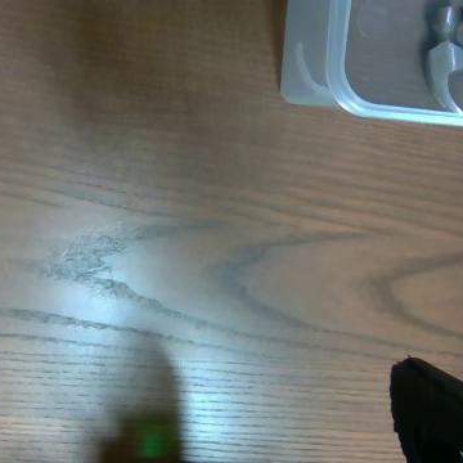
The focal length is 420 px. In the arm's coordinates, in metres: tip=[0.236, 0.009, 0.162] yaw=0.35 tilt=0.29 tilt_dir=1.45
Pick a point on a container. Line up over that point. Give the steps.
Container: at (358, 40)
Where the gripper would land: (153, 230)
Error right in the image ≈ 0.124 m
Error up in the image ≈ 0.118 m
Image right, in the arm's axes = (cos(yaw), sin(yaw)) = (cos(0.35), sin(0.35)) = (0.939, 0.343)
Image up, in the arm's axes = (-sin(yaw), cos(yaw)) = (-0.343, 0.939)
Move = error right · image right + error up · image up = 0.124 · (0.939, 0.343) + 0.118 · (-0.343, 0.939) = (0.076, 0.153) m
Goal = tip + move = (0.236, 0.009) + (0.076, 0.153) = (0.312, 0.162) m
Length of the move = √(0.076² + 0.153²) = 0.171 m
Lined up before the move (within 0.02 m)? 0.171 ≥ 0.02, so no
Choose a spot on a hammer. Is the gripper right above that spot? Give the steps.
Hammer: at (449, 58)
Where the gripper would land: (153, 230)
Error right in the image ≈ 0.185 m
Error up in the image ≈ 0.109 m
Image right, in the arm's axes = (cos(yaw), sin(yaw)) = (cos(0.35), sin(0.35)) = (0.939, 0.343)
Image up, in the arm's axes = (-sin(yaw), cos(yaw)) = (-0.343, 0.939)
Move = error right · image right + error up · image up = 0.185 · (0.939, 0.343) + 0.109 · (-0.343, 0.939) = (0.136, 0.166) m
Goal = tip + move = (0.236, 0.009) + (0.136, 0.166) = (0.372, 0.175) m
Length of the move = √(0.136² + 0.166²) = 0.215 m
Lined up (within 0.02 m)? 0.215 ≥ 0.02, so no
